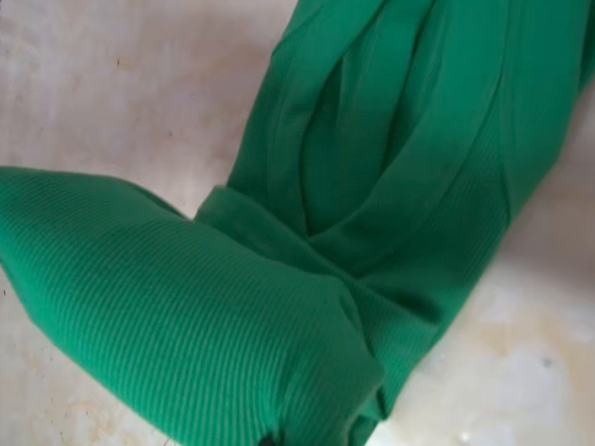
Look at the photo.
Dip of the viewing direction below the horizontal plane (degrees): 55
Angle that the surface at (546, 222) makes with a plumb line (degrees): 90
